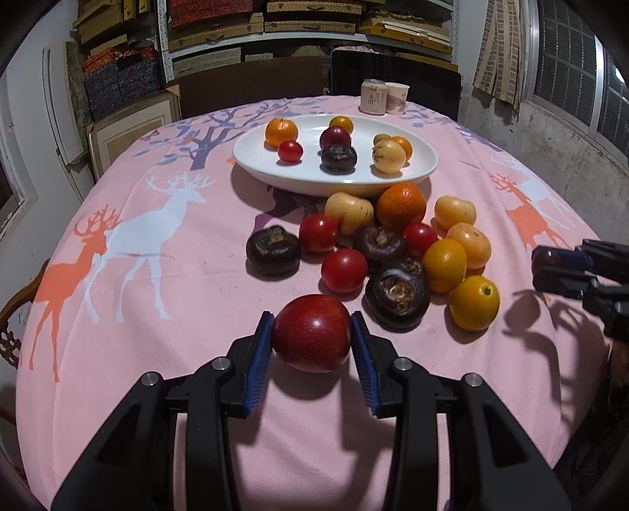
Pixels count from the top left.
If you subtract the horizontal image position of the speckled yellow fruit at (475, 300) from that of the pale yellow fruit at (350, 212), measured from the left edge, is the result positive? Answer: No.
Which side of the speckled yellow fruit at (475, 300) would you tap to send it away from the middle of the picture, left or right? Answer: Left.
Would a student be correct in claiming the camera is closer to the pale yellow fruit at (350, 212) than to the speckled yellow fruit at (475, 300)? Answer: No.
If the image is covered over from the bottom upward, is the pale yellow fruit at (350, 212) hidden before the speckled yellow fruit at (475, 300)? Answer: No.
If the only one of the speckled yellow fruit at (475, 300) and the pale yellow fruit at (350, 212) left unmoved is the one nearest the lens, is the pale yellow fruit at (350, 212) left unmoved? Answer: No.
